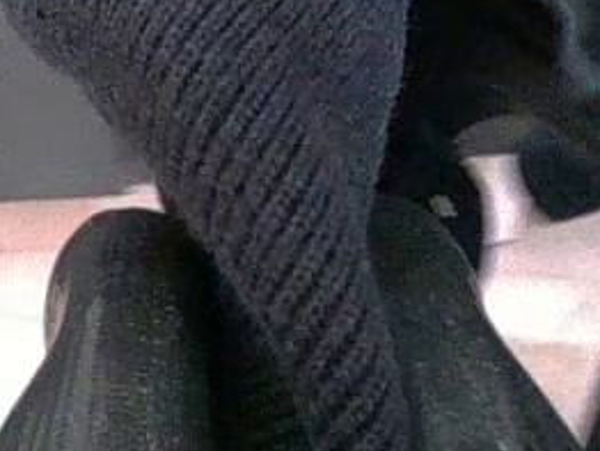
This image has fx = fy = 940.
In this image, the depth of the spot at pixel column 440, row 298 is roughly 7.2cm.
Relative to the camera, the spot at pixel column 342, row 165 sits at a depth of 6.7cm.
The spot at pixel column 131, row 323 has a depth from the camera of 6.3cm.
In camera coordinates, the spot at pixel column 177, row 317 has a depth of 6.5cm.
The spot at pixel column 262, row 440 has a depth from the camera of 6.2cm.
